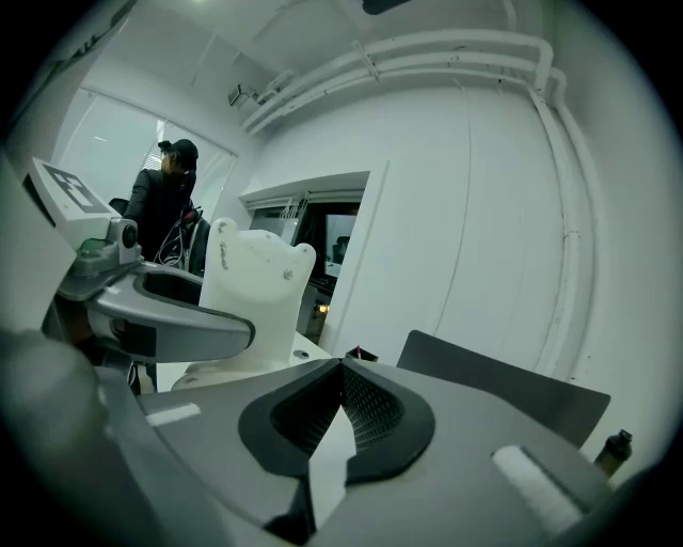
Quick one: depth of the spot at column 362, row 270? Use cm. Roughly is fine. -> About 86 centimetres.
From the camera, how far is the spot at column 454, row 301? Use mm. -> About 614 millimetres.
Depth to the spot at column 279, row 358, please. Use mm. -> About 119 millimetres.
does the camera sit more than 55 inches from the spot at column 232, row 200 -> Yes.
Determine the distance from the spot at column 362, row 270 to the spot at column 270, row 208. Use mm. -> About 2022 millimetres.
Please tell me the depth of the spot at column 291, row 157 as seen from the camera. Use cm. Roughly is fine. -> About 147 centimetres.
